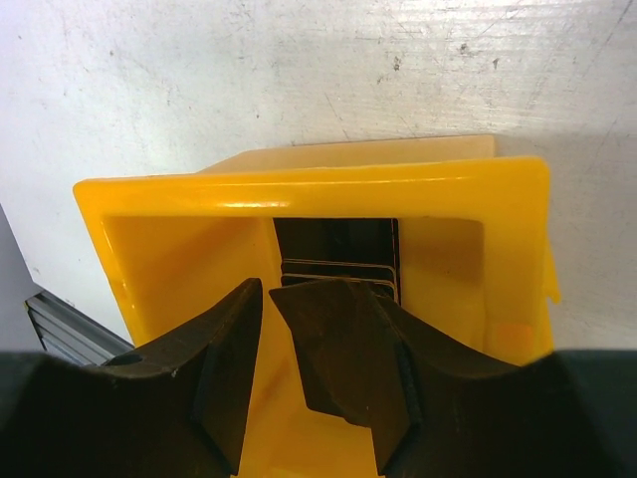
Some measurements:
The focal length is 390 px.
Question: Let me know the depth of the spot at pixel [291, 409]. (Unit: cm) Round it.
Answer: I'd say 19 centimetres.

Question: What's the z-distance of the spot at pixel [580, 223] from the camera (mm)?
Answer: 129 millimetres or so.

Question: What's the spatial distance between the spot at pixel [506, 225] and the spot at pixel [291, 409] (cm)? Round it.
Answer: They're about 15 centimetres apart.

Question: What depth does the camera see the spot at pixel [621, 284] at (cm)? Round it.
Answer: About 13 centimetres from the camera.

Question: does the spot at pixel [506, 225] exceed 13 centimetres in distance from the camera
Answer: no

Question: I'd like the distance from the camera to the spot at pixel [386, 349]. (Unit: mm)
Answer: Its depth is about 92 millimetres.

